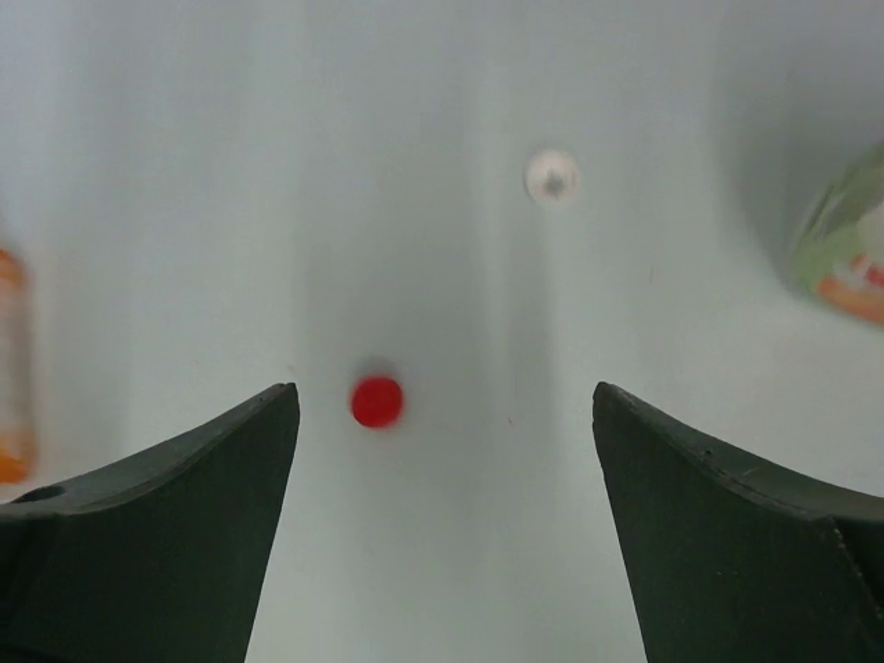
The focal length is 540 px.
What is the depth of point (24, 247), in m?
0.416
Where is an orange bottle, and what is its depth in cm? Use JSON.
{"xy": [17, 415], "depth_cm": 36.9}
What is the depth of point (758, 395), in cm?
28.8
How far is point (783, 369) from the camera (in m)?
0.286
